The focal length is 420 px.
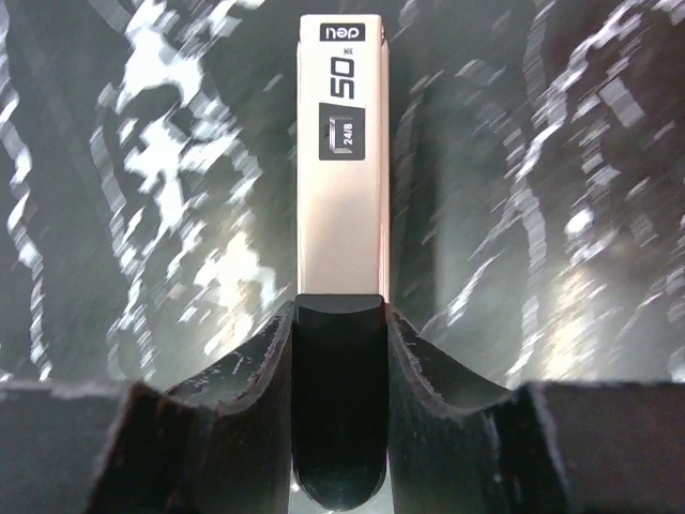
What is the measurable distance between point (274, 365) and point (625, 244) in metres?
0.143

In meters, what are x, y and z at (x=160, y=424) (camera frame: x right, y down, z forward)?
(-0.019, 0.016, 0.042)

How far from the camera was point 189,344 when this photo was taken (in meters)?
0.179

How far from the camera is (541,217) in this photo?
0.523ft

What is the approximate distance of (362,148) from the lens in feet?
0.416

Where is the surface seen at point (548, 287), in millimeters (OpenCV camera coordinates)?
(80, 10, 164)

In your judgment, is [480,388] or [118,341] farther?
[118,341]

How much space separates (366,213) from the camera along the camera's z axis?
0.128 m

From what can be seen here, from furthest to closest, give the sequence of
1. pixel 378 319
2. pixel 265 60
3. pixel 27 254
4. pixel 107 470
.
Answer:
pixel 27 254 > pixel 265 60 > pixel 378 319 > pixel 107 470

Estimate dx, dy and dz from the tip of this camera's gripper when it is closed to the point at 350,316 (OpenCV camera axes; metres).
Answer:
(0.003, -0.003, -0.025)

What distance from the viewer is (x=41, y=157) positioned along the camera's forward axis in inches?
6.58

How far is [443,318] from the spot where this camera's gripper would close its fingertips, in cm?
4.6

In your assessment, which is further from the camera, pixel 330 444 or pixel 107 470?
pixel 330 444

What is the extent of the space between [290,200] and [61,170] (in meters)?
0.094

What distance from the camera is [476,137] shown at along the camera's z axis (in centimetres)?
15.5

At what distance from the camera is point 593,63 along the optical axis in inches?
5.83

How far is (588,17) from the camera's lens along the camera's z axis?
145mm

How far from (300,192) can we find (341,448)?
7.9 centimetres

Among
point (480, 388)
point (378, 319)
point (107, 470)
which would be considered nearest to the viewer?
point (107, 470)

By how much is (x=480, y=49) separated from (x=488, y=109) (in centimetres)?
2.1

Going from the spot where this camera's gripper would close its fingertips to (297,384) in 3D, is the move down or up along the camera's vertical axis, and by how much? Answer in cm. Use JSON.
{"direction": "down", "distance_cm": 1.8}

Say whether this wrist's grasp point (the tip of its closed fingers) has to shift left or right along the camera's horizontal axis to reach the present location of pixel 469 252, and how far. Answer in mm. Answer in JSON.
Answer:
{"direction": "right", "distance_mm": 50}

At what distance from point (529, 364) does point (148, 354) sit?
6.36 inches

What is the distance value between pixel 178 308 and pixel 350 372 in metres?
0.089

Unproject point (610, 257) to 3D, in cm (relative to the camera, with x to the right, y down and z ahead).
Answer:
(10.2, -0.2, 16.1)

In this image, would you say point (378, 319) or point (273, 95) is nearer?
point (378, 319)

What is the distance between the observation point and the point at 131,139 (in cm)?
16.3
